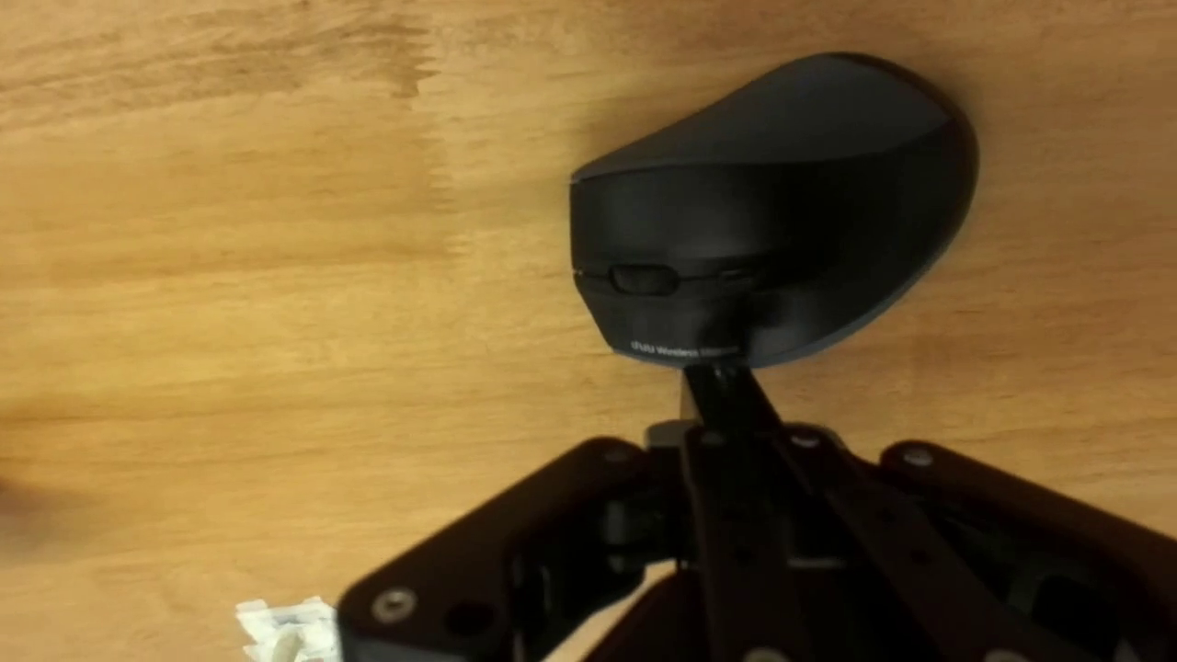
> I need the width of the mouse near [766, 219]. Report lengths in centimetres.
6.4
